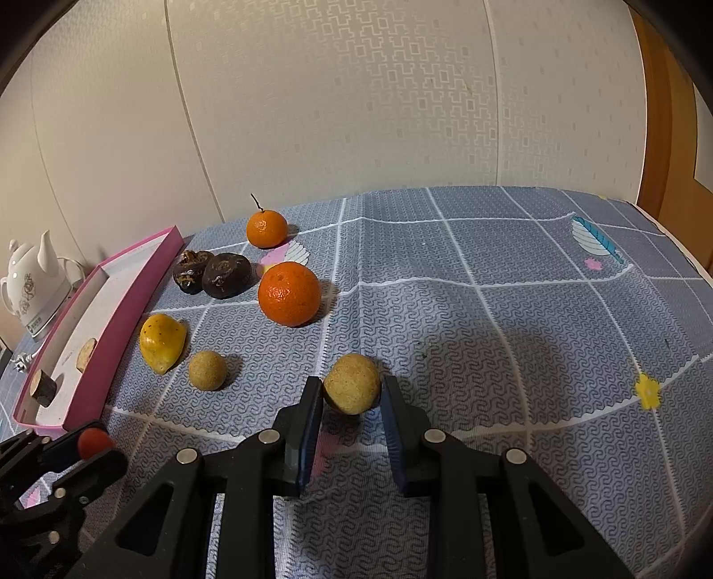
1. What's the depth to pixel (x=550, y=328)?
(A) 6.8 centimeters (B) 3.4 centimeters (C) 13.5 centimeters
C
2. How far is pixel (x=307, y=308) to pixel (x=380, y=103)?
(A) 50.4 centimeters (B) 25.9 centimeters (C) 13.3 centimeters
B
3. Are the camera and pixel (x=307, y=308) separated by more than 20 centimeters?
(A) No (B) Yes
A
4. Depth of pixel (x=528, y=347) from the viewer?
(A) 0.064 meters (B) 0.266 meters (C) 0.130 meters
C
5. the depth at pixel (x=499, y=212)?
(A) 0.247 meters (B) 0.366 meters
A
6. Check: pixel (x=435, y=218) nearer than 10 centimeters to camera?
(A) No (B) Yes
A
